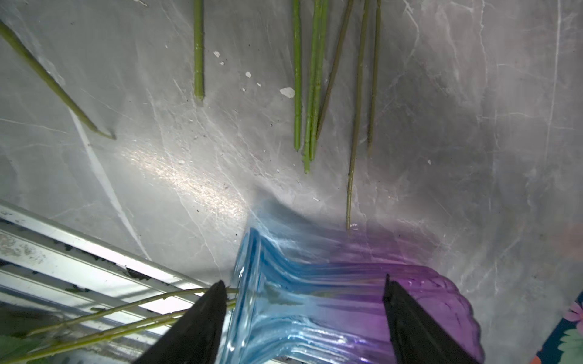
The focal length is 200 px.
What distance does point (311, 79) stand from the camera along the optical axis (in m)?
0.186

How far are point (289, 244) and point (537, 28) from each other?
1.206ft

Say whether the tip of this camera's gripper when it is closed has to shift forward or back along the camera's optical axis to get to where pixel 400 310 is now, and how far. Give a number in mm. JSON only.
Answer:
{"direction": "back", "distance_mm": 19}

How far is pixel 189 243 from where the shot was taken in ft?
0.623

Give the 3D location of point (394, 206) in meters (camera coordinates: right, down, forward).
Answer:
(0.104, 0.033, 0.238)

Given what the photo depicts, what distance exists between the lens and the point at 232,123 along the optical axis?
178 millimetres

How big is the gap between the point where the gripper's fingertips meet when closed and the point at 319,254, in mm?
137

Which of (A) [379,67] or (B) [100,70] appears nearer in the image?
(B) [100,70]

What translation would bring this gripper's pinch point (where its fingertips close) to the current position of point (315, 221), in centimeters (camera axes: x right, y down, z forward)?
(1.2, -0.5, 12.3)

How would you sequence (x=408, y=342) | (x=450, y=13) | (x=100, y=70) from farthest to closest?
(x=450, y=13) → (x=100, y=70) → (x=408, y=342)

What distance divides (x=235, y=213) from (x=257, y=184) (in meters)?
0.034

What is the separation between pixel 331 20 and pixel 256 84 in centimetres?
8.5

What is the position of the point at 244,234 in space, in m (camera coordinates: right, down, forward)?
(-0.060, 0.054, 0.201)

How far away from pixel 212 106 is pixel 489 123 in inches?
12.20

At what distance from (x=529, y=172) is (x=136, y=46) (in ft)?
1.519

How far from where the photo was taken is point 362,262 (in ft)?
0.799

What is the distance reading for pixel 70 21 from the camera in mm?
140

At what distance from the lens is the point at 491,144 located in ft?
0.835

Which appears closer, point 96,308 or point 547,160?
point 96,308

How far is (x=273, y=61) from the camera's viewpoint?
0.575 ft

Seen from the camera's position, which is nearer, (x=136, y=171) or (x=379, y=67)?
(x=136, y=171)

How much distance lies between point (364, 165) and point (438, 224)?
134mm

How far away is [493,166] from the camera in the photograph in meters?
0.263

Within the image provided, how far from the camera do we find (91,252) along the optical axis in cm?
17.2

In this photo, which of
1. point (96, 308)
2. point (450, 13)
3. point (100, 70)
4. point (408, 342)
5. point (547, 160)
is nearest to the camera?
point (408, 342)

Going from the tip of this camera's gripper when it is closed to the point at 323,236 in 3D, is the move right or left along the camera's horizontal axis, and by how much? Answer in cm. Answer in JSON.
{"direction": "right", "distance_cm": 2.1}

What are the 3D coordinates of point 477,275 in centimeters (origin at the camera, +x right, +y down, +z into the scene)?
(25.4, 13.8, 30.0)
